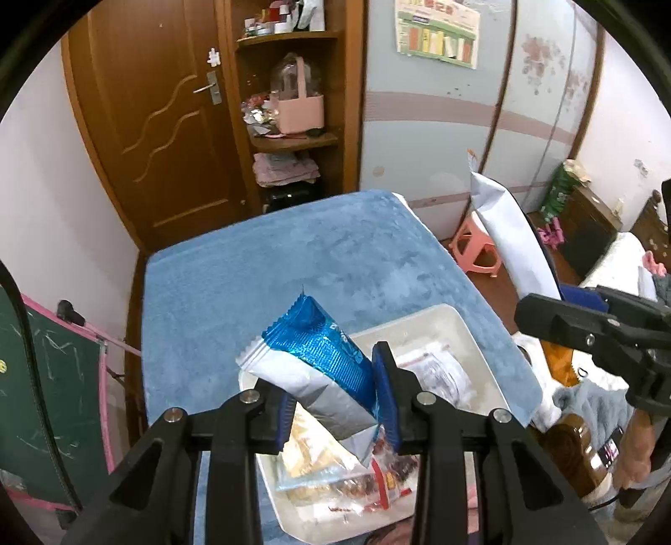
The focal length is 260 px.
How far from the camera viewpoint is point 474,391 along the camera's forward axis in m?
0.324

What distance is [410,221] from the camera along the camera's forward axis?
1.964 feet

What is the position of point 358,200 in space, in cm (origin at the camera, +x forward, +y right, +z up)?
(64.9, 6.5, 21.9)

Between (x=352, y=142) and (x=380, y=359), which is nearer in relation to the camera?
(x=380, y=359)

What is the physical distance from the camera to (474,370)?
1.057 feet

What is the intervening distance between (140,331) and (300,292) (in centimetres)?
126.3

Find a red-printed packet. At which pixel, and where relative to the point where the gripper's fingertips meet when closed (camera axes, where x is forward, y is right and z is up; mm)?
(390, 474), offset (116, 70, -197)

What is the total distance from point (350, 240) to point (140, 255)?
158.0 centimetres

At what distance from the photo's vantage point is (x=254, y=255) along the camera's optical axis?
533mm

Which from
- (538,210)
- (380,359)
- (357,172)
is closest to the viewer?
(380,359)

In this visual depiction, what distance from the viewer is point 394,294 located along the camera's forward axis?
0.472m

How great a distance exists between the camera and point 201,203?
1405 mm

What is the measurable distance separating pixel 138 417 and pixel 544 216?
10.431 ft

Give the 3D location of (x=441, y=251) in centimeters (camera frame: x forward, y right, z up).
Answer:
(54.0, 24.2, 7.4)

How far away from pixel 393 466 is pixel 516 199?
198.6cm

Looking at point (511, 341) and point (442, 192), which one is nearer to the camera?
point (511, 341)

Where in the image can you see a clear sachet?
(440, 373)

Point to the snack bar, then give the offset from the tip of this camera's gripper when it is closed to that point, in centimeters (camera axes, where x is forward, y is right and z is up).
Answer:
[323, 356], offset (-3.6, -0.3, 0.8)

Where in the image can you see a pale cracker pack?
[310, 457]

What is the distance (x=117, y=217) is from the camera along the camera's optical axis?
1130mm

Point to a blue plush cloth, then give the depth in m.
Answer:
[294, 260], 0.523 m

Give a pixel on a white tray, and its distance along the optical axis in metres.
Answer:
(461, 331), 0.343 metres

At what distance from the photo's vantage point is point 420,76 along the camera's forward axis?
2.171ft
